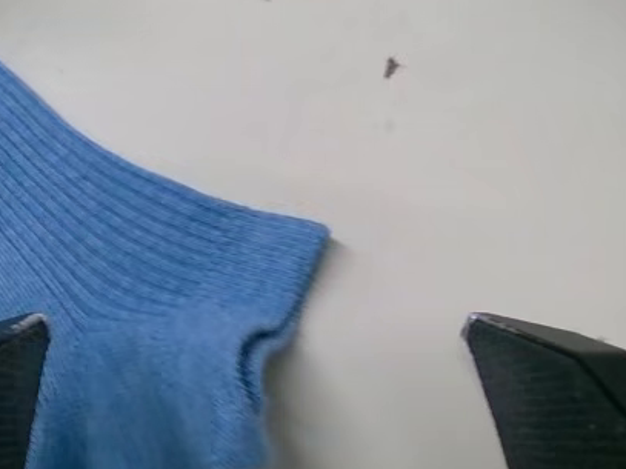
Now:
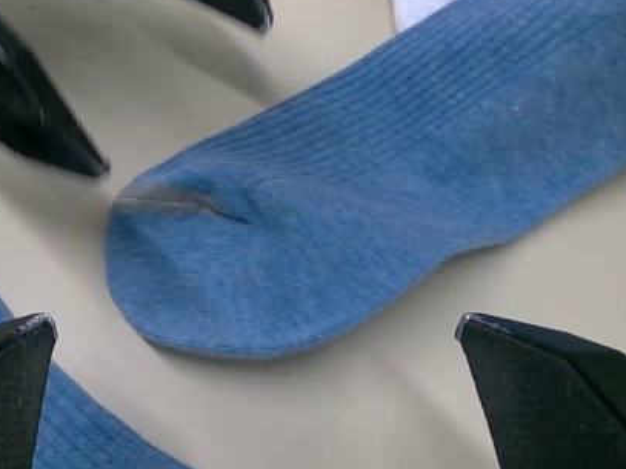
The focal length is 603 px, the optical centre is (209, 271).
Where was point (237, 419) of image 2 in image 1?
[348, 177]
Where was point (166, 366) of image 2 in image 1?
[262, 151]
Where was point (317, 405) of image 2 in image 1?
[432, 143]
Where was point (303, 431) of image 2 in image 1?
[423, 170]
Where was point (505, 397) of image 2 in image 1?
on the gripper
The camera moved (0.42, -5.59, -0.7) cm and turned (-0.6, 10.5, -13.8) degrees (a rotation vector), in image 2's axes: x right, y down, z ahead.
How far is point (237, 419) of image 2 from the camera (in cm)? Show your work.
In image 1: (348, 177)
Lens distortion: small
With the camera's turn undone = (348, 177) rotated by (0.6, -10.5, 13.8) degrees = (255, 195)
Disparity in y = 195 - 419 = -224 px
Pixels from centre = 195 - 271 = -76 px
Depth = (focal length · move down - pixels from centre · move ahead) / disparity = (603 · (-5.59) - (-76) · (-0.7)) / (-224) = (-3370.77 - 53.2) / (-224) = -3423.97 / (-224) = 15.3 cm
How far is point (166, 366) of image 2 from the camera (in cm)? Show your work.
In image 1: (262, 151)
Lens distortion: small
With the camera's turn undone = (262, 151) rotated by (0.6, -10.5, 13.8) degrees = (180, 148)
Disparity in y = 148 - 366 = -218 px
Pixels from centre = 148 - 271 = -123 px
Depth = (focal length · move down - pixels from centre · move ahead) / disparity = (603 · (-5.59) - (-123) · (-0.7)) / (-218) = (-3370.77 - 86.1) / (-218) = -3456.87 / (-218) = 15.9 cm
